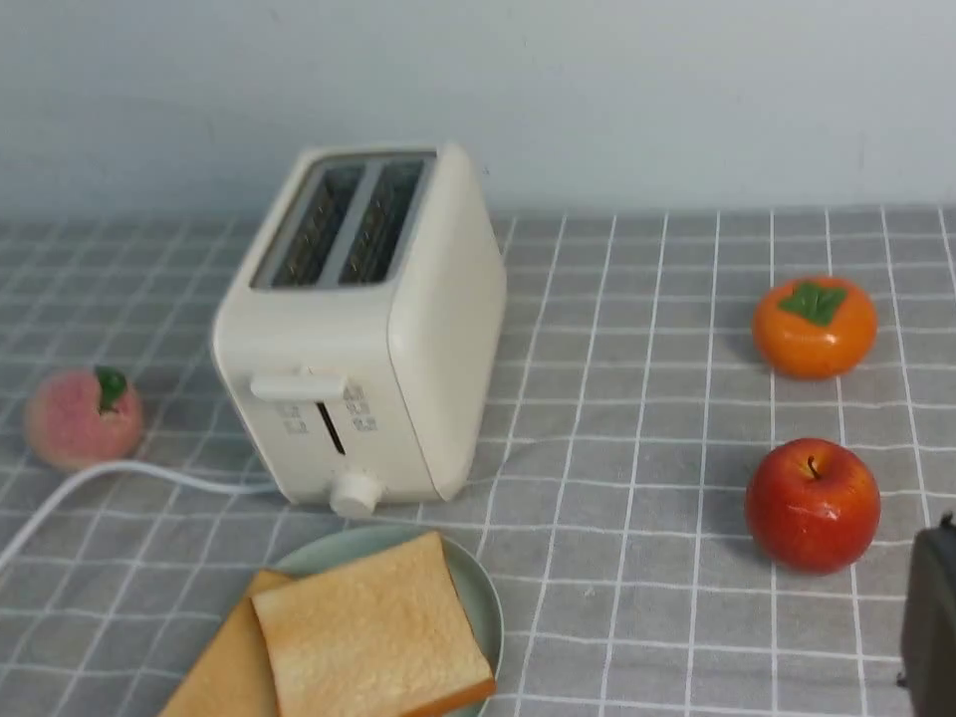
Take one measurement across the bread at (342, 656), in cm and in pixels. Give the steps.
True span ~ 10.7 cm
Edges: (274, 682), (464, 612)
Span in the image = sqrt((464 - 274)**2 + (682 - 612)**2) = 202 px
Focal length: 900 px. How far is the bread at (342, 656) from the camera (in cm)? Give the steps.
Distance = focal length * true span / span in the image = 900 * 10.7 / 202 = 47.7 cm
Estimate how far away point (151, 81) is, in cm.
80.3
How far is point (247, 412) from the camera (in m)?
0.550
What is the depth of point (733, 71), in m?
0.733
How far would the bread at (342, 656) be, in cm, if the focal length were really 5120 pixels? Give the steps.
Distance = focal length * true span / span in the image = 5120 * 10.7 / 202 = 271.2 cm
